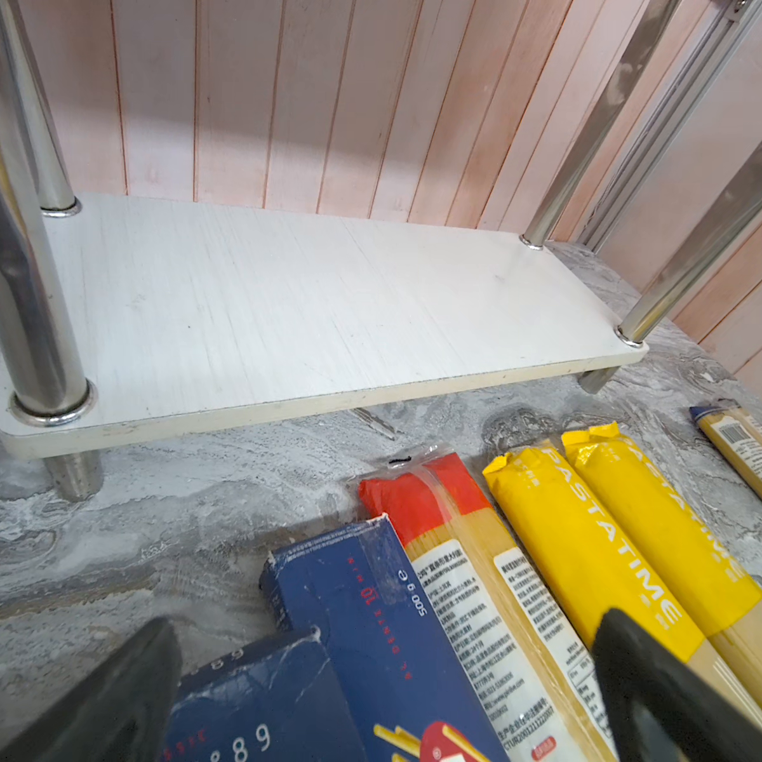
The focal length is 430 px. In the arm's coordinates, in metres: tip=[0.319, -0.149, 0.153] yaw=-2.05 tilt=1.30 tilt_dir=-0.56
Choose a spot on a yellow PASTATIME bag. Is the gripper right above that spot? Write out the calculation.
Yellow PASTATIME bag: at (717, 591)
Going straight down, the gripper lands at: (317, 725)
Gap right in the image ≈ 0.283 m
Gap up in the image ≈ 0.094 m
Image right, in the arm's axes = (cos(yaw), sin(yaw)) = (cos(-2.05), sin(-2.05)) = (-0.461, -0.887)
Image up, in the arm's axes = (-sin(yaw), cos(yaw)) = (0.887, -0.461)
Move = gap right * image right + gap up * image up = 0.283 * (-0.461, -0.887) + 0.094 * (0.887, -0.461) = (-0.047, -0.294) m
Target = tip + move = (0.319, -0.149) + (-0.047, -0.294) = (0.272, -0.443) m
Length of the move = sqrt((-0.047)^2 + (-0.294)^2) = 0.298 m
Lined up (within 0.02 m)? 0.298 >= 0.02, so no
